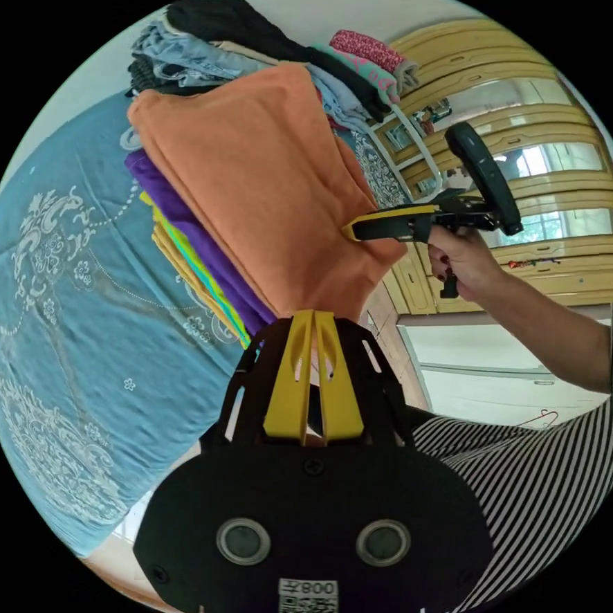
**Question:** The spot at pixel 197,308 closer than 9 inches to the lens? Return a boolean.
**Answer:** false

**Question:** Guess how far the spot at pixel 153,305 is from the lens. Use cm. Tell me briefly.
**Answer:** The estimated depth of the spot at pixel 153,305 from the camera is 37.4 centimetres.

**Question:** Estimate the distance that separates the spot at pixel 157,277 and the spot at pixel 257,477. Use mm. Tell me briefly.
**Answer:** From the spot at pixel 157,277 to the spot at pixel 257,477 it is 488 millimetres.

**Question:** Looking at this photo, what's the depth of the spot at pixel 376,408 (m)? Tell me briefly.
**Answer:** Along the camera's viewing axis, the spot at pixel 376,408 is 0.065 metres out.

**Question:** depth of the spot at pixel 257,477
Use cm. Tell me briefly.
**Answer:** The depth of the spot at pixel 257,477 is 4.0 centimetres.

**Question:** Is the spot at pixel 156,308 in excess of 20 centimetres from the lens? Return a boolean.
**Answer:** true

